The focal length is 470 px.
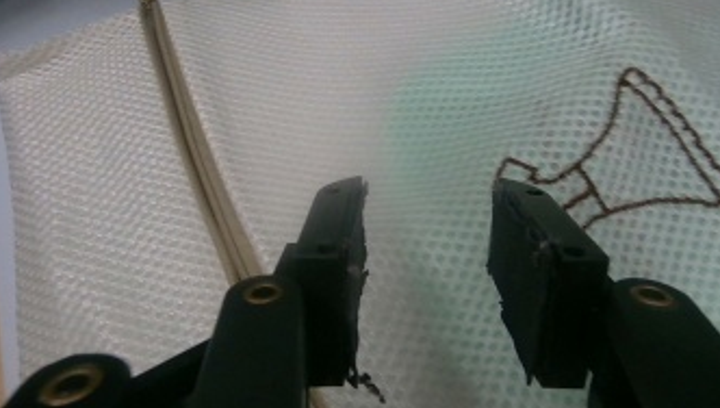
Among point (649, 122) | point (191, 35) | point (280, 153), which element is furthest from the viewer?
point (191, 35)

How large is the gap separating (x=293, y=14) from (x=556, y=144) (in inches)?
5.49

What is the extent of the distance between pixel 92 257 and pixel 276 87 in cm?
9.8

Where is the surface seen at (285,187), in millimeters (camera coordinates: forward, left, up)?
(182, 28, 6)

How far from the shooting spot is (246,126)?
198 mm

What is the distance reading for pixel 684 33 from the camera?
181 mm

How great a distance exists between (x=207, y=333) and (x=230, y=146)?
0.245 feet

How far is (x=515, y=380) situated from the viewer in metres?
0.14

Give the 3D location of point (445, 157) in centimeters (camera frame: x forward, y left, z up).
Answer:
(17.8, -3.3, 1.8)

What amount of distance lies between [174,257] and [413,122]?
10.4 centimetres

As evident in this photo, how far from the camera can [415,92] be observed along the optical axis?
0.650 feet

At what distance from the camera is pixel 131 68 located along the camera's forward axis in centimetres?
21.5

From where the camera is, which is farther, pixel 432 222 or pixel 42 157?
pixel 42 157

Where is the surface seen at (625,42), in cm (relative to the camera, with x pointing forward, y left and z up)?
(17.5, -10.2, 6.2)

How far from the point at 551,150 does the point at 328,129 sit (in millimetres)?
87

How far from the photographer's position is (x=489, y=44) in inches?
8.00

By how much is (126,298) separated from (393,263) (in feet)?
0.30

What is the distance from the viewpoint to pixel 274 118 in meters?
0.20

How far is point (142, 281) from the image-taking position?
0.17 meters

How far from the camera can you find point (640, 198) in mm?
149

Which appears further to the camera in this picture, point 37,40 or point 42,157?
point 37,40

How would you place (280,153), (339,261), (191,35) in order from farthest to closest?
(191,35) > (280,153) > (339,261)
